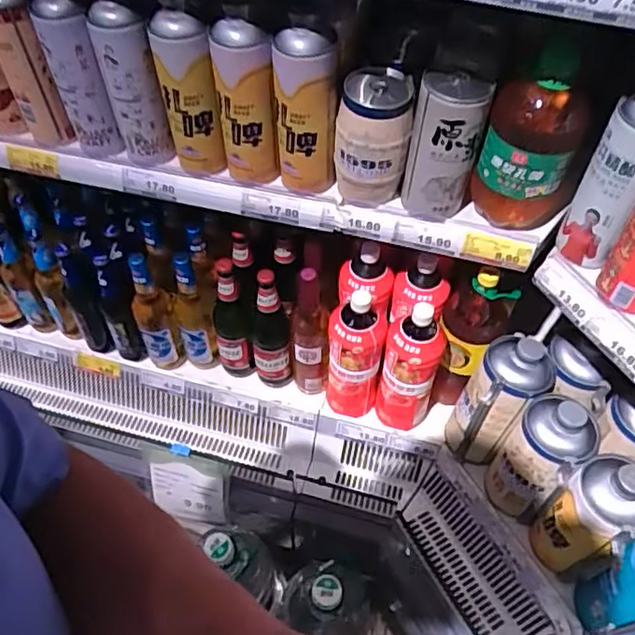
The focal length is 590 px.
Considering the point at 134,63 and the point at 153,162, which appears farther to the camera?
the point at 153,162

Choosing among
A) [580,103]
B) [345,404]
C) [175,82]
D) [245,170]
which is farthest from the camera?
[345,404]

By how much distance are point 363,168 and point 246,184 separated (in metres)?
0.192

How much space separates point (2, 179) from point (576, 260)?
3.415 ft

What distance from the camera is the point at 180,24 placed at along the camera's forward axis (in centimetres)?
74.0

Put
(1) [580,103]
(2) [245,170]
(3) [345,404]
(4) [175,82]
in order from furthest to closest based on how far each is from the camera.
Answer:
(3) [345,404] > (2) [245,170] > (4) [175,82] > (1) [580,103]

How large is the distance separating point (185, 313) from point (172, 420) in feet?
0.791

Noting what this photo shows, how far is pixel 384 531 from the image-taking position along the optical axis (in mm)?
1017

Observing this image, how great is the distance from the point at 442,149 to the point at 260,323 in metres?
0.468

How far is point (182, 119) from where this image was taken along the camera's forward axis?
81.1cm

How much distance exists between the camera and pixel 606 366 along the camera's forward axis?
2.818 ft

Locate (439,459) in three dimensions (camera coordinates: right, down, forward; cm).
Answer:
(21.6, 25.3, 103.9)

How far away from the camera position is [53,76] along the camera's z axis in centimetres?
82.9

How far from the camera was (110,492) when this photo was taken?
1.171 ft

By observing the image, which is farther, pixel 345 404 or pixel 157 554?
pixel 345 404

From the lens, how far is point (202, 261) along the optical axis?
103.4cm

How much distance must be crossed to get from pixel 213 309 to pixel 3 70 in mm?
483

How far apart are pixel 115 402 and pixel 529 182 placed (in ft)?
2.889

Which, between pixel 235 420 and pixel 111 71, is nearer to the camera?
pixel 111 71

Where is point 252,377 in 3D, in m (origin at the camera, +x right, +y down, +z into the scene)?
(-0.125, 0.116, 1.125)

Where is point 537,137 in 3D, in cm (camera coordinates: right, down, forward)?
(25.6, -20.9, 68.0)

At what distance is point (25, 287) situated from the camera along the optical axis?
1060 millimetres

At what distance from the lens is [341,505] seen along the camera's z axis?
1.043 m
